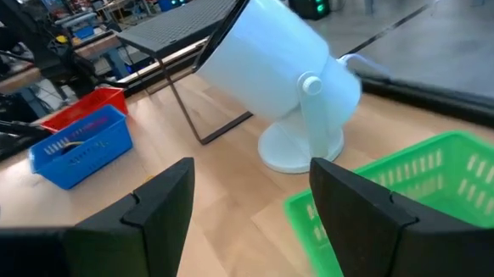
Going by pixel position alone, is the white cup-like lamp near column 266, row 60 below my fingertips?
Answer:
no
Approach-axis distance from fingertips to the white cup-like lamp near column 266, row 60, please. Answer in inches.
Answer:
6
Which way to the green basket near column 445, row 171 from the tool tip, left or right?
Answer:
right
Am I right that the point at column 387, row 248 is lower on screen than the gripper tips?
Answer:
yes
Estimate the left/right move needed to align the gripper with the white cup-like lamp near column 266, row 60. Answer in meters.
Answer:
right: 0.02
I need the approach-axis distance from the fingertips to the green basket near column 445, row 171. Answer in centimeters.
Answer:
10
